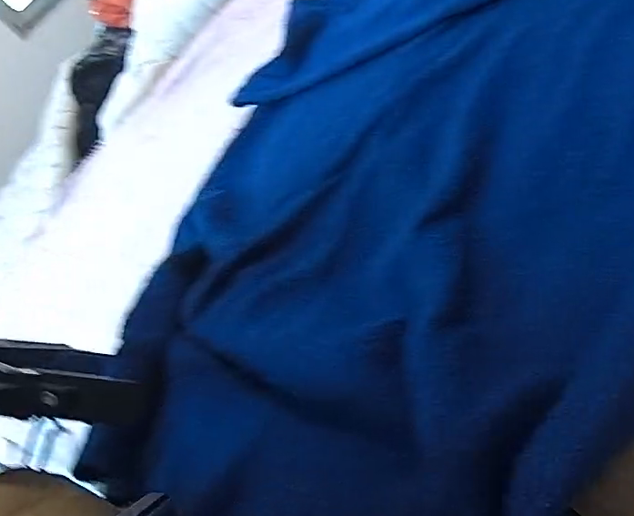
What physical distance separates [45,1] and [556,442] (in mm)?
2700

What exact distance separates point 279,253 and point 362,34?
0.216m

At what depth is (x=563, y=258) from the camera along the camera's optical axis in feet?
0.635

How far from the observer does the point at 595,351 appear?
15.9 cm

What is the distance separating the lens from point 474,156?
25.8cm

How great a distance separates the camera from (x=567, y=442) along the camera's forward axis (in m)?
0.138

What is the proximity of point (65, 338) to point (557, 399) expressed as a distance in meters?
0.465

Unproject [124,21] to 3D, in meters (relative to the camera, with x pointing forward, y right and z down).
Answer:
(1.381, -0.418, -0.522)

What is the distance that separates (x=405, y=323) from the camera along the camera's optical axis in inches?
8.56

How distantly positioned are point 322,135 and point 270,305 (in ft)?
0.432

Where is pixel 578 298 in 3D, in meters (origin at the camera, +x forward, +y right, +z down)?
(0.178, 0.072, 0.010)

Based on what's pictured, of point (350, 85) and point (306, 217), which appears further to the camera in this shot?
point (350, 85)

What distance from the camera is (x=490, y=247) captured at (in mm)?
219

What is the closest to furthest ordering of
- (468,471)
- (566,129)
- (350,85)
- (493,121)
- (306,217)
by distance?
(468,471)
(566,129)
(493,121)
(306,217)
(350,85)

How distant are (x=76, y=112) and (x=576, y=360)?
1.407 m

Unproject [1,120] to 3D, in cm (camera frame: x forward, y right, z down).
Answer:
(229.1, -115.9, -53.3)

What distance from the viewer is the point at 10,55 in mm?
2303

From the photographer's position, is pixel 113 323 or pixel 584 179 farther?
pixel 113 323

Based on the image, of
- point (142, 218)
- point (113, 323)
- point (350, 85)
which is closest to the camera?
point (350, 85)

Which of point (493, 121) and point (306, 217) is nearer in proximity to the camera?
point (493, 121)

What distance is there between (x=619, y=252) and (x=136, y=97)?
3.588 ft

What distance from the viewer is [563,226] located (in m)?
0.201

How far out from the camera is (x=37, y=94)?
2365mm
